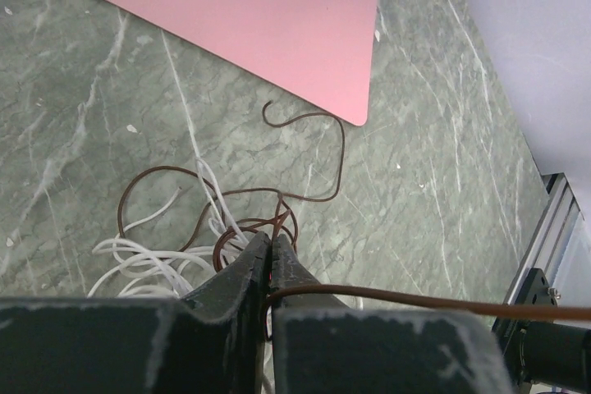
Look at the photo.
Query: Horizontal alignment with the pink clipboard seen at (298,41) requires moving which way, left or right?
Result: Right.
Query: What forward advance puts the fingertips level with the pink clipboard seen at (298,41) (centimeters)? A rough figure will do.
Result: ~18 centimeters.
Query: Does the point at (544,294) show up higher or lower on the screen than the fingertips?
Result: Lower.
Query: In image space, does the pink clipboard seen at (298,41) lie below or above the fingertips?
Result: Above.
